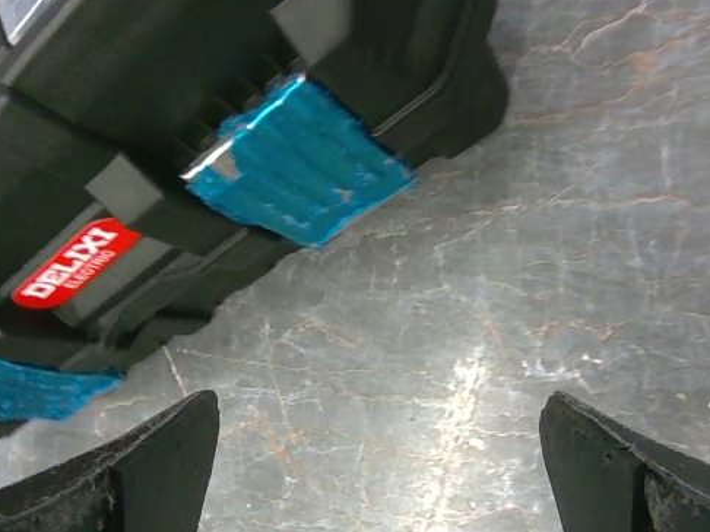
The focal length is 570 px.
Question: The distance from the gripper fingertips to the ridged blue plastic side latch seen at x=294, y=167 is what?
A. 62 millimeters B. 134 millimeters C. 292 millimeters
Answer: B.

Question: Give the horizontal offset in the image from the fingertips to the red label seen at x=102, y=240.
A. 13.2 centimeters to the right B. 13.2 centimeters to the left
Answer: B.

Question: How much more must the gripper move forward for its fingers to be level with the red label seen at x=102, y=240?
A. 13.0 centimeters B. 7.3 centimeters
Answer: A.

